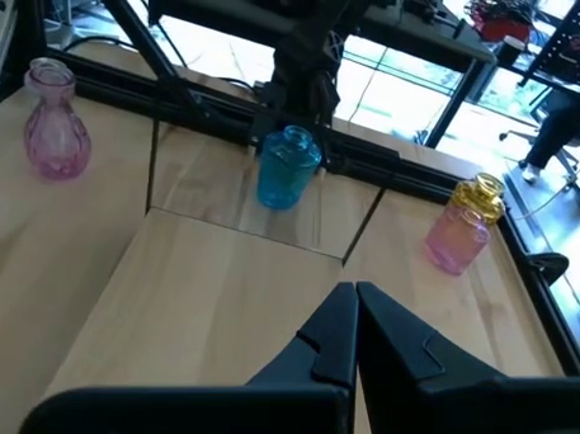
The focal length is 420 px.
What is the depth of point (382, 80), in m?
3.445
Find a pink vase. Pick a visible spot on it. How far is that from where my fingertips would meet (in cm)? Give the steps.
Where the fingertips would meet: at (358, 300), depth ~ 10.9 cm
Pink vase: at (55, 135), depth ~ 40.2 cm
Ahead = object depth - fingertip depth = 40.2 - 10.9 = 29.3 cm
Right of the fingertips ~ -26.8 cm
Down from the fingertips ~ -11.1 cm
Straight-line distance = sqrt(ahead**2 + right**2 + down**2) = sqrt(29.3**2 + (-26.8)**2 + (-11.1)**2) = 41.2 cm
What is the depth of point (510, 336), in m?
0.500
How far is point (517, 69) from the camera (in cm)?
215.0
